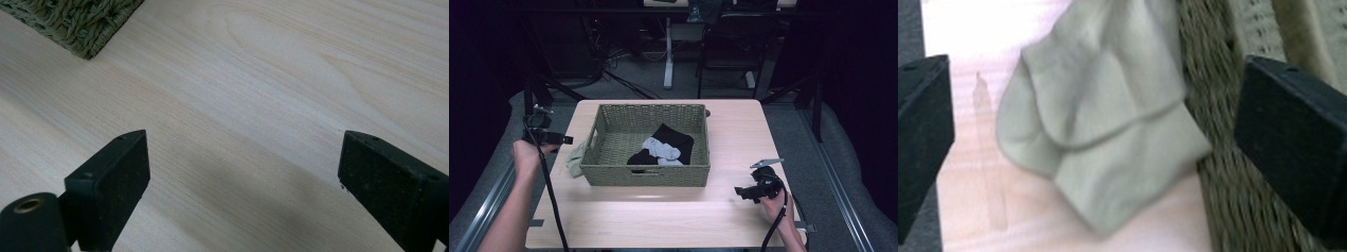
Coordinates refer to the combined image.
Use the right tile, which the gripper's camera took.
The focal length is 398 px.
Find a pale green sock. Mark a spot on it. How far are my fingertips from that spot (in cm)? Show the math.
Where the fingertips would meet: at (1105, 87), depth ≈ 11.2 cm
Pale green sock: at (1106, 84), depth ≈ 22.1 cm
Ahead = object depth − fingertip depth = 22.1 − 11.2 = 10.9 cm
Right of the fingertips ≈ 1.1 cm
Down from the fingertips ≈ 0.0 cm
Total distance = √(ahead² + right² + down²) = √(10.9² + 1.1² + 0.0²) = 11.0 cm
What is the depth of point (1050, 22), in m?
0.246
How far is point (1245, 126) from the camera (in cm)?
10.0
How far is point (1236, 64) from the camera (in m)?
0.177
